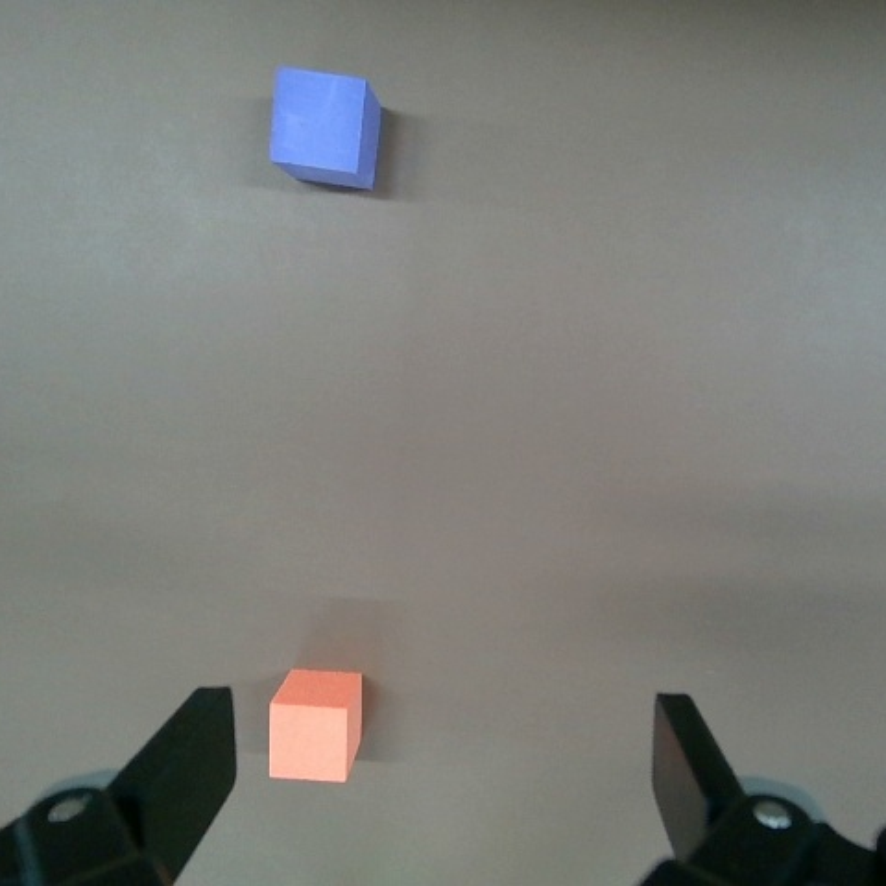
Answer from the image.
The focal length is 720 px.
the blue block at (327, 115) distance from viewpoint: 0.471 metres
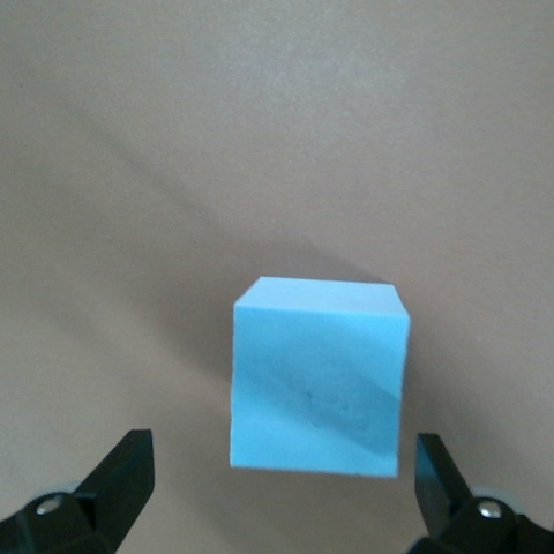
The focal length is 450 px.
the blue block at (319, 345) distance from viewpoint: 0.151 metres
